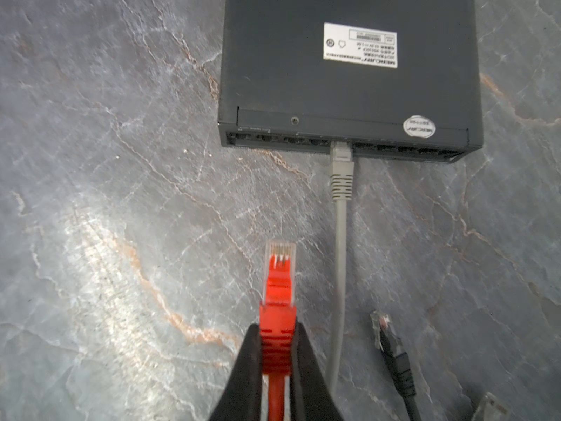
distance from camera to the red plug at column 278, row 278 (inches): 3.5
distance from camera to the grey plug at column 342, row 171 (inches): 5.5
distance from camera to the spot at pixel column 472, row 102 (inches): 5.8
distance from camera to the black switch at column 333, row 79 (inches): 5.4
